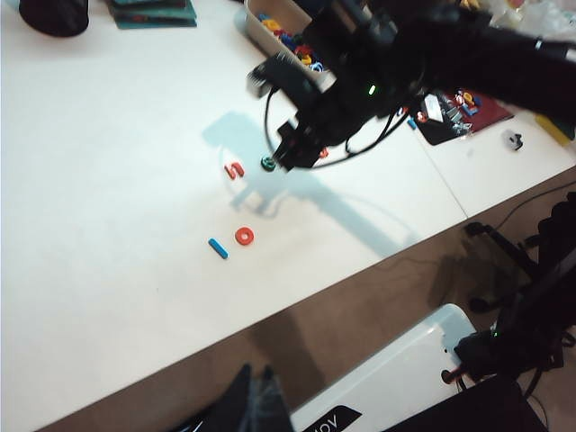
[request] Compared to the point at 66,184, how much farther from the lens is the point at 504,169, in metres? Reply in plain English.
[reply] The additional distance from the camera to the point at 504,169, beyond the point at 66,184, is 0.417m.
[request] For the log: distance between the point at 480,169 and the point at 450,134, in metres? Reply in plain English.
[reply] Straight-line distance, the point at 480,169 to the point at 450,134: 0.097m.
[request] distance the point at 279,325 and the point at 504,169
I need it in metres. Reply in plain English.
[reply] As the crow flies, the point at 279,325 to the point at 504,169 is 0.851m.
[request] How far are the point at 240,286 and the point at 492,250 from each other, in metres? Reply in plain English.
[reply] The estimated distance from the point at 492,250 to the point at 240,286 is 1.836m.
